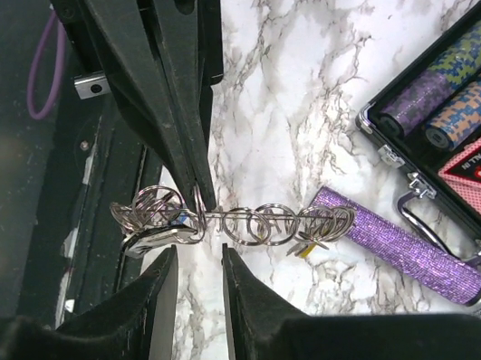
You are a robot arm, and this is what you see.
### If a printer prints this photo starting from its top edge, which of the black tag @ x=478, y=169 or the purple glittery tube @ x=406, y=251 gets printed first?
the black tag

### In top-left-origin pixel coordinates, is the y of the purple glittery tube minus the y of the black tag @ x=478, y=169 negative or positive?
positive

